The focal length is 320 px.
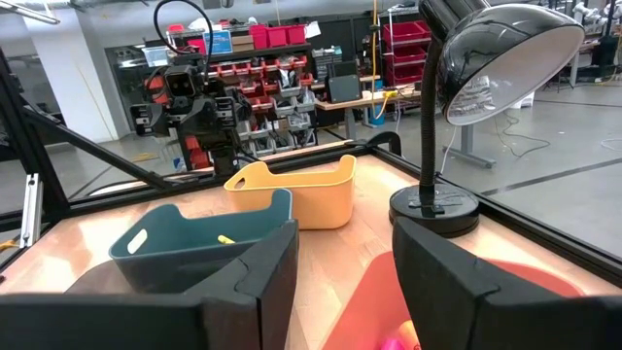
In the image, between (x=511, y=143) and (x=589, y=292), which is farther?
(x=511, y=143)

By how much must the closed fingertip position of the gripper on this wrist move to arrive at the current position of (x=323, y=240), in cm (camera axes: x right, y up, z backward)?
(0.5, -7.3, -34.1)

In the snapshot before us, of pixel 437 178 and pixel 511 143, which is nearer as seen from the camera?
pixel 437 178

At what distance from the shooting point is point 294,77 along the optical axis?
225.5cm

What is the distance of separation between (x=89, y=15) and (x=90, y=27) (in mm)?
170

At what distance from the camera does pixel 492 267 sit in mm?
69

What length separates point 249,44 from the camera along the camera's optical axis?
7.081 feet

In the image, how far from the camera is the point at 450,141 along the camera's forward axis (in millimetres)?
3344

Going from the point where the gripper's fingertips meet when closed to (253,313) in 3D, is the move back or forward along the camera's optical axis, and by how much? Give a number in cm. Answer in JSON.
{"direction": "back", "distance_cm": 5.4}

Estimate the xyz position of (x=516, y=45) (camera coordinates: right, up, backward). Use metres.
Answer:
(0.171, 0.110, -0.260)

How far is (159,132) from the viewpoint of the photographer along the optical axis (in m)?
0.51

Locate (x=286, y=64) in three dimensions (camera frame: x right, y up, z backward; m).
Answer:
(-0.184, 0.789, -2.211)

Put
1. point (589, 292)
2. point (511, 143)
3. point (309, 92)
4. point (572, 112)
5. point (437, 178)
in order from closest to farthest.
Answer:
1. point (589, 292)
2. point (437, 178)
3. point (309, 92)
4. point (511, 143)
5. point (572, 112)

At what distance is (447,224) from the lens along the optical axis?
1.336ft

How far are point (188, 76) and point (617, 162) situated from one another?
131.76 inches

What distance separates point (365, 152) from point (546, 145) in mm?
3192

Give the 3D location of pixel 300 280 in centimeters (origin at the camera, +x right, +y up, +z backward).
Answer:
(-1.4, -12.4, -37.3)

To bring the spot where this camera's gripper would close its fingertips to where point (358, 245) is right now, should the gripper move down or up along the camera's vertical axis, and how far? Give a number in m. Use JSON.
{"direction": "down", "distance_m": 0.075}

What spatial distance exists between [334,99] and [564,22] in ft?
7.06

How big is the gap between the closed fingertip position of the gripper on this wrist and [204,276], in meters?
0.26

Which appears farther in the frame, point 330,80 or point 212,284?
point 330,80

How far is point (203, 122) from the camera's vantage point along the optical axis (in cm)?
53.7

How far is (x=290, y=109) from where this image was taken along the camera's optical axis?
2.26 metres

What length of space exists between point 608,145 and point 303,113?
2.88 meters

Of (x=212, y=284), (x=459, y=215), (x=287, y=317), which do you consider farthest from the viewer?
(x=459, y=215)

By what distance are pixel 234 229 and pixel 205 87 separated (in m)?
0.31

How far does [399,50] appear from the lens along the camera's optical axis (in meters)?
4.65
